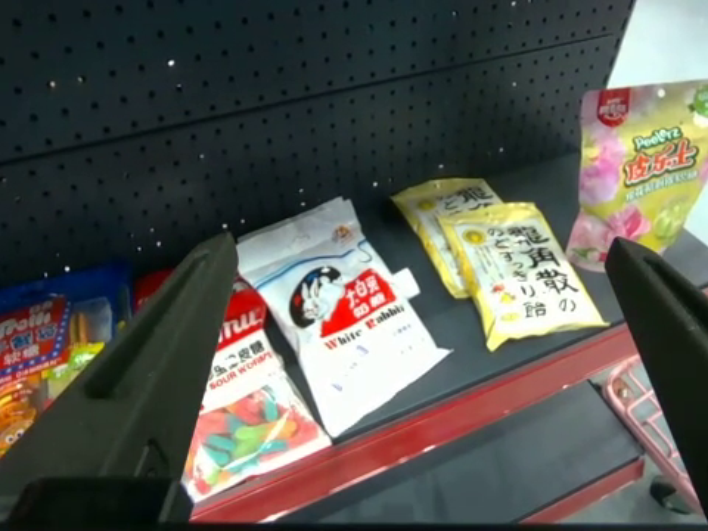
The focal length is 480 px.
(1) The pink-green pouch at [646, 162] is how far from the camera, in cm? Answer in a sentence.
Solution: The camera sees the pink-green pouch at [646, 162] at a depth of 47.7 centimeters.
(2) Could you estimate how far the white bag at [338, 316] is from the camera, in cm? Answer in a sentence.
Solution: The z-distance from the camera to the white bag at [338, 316] is 47.3 centimeters.
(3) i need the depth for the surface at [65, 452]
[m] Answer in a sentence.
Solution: The camera is separated from the surface at [65, 452] by 0.071 meters.
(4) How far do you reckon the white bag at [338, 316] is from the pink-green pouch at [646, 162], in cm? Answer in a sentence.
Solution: The pink-green pouch at [646, 162] lies at a distance from the white bag at [338, 316] of about 35.2 centimeters.
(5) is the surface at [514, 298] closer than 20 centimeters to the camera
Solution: No.
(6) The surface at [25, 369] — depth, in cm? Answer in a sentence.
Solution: The z-distance from the camera to the surface at [25, 369] is 46.2 centimeters.
